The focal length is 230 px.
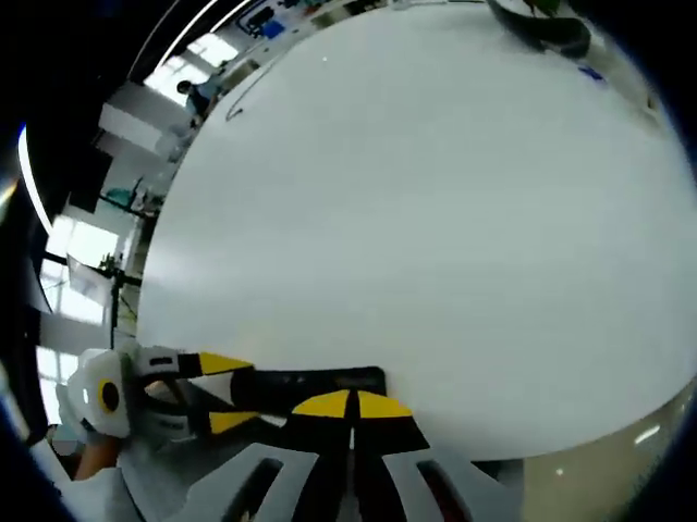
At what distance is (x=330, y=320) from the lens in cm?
16.3

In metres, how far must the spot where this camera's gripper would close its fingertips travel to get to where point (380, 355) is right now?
0.017

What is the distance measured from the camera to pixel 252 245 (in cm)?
23.1

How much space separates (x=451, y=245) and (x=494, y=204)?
4.3 cm

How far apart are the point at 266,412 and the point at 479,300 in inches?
7.11

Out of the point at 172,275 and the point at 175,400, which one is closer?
the point at 175,400

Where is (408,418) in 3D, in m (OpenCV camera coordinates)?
(0.023, 0.055, 0.078)

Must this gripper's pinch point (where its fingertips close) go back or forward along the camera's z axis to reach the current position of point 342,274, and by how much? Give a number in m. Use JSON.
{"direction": "forward", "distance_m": 0.039}

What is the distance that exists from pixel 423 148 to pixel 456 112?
58 mm

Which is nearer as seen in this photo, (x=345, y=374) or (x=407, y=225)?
(x=345, y=374)

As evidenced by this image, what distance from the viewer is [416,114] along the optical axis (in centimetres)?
16.9

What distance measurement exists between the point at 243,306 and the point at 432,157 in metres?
0.220

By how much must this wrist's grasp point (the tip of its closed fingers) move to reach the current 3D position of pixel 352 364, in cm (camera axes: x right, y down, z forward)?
(-1.0, 0.1, 2.0)

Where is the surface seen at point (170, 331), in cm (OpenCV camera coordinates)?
(-32.7, 9.3, 31.7)

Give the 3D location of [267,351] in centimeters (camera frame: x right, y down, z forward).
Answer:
(-7.3, 6.3, 18.6)

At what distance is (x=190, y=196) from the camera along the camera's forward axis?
42.1 centimetres

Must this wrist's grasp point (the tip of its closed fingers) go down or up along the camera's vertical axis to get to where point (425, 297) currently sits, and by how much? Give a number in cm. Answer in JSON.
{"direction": "up", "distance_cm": 4.5}

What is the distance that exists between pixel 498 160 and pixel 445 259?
90 mm

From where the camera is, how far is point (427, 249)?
0.141 meters

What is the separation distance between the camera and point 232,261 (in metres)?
0.243

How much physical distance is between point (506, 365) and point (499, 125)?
7.17 inches

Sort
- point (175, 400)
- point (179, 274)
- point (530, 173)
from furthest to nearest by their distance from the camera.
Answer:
point (179, 274), point (175, 400), point (530, 173)

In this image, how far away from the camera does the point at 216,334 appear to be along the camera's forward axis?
23.2cm

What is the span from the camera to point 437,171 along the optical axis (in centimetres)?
14.8

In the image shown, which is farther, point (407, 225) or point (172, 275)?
point (172, 275)

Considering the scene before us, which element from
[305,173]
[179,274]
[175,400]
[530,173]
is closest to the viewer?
[530,173]

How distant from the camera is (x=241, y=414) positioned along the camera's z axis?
0.157m
